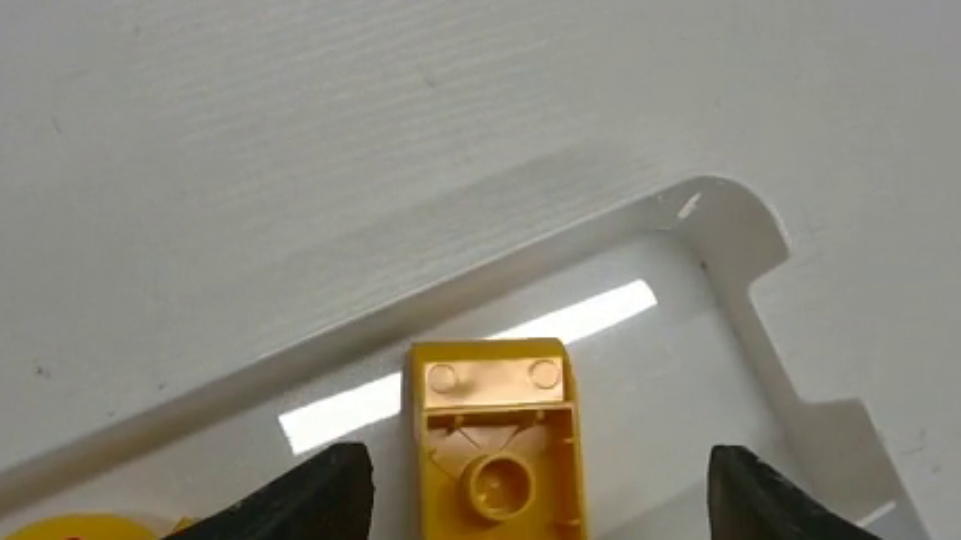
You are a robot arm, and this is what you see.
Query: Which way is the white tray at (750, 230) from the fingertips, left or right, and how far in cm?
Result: right 5 cm
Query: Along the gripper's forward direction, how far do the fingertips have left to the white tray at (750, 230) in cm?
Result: 8 cm
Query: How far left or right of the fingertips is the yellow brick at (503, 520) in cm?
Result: left 1 cm
